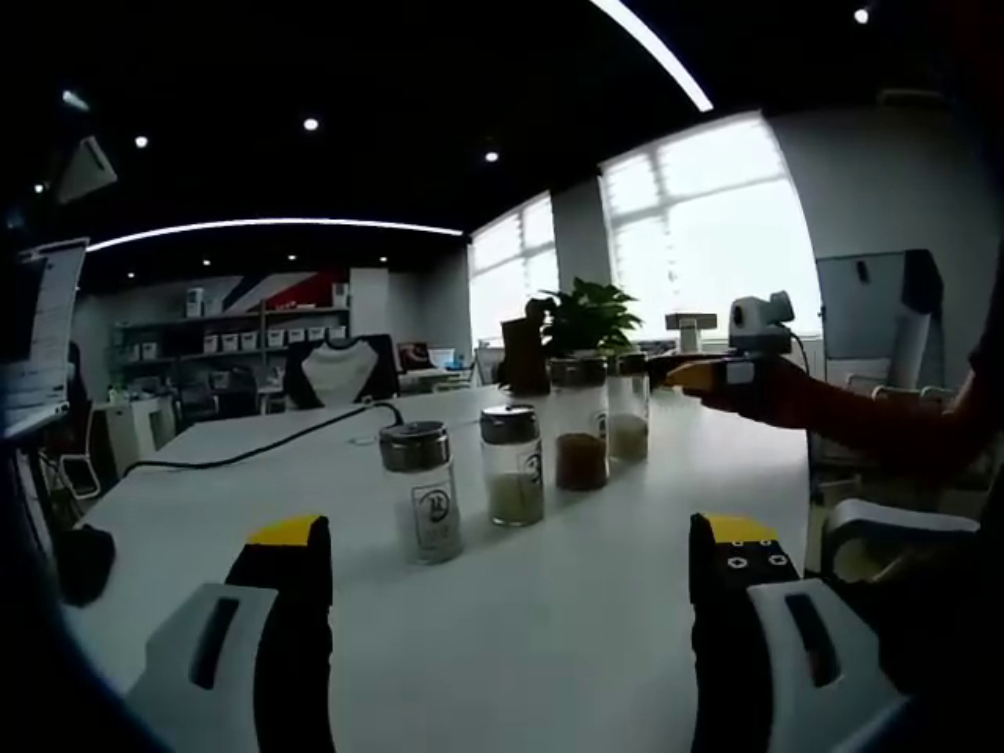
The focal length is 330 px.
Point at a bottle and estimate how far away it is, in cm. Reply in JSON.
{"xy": [510, 430], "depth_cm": 22.7}
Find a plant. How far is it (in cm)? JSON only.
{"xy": [590, 317], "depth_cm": 99.0}
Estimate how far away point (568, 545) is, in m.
0.197
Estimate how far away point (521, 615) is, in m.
0.132
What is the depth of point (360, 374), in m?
1.142
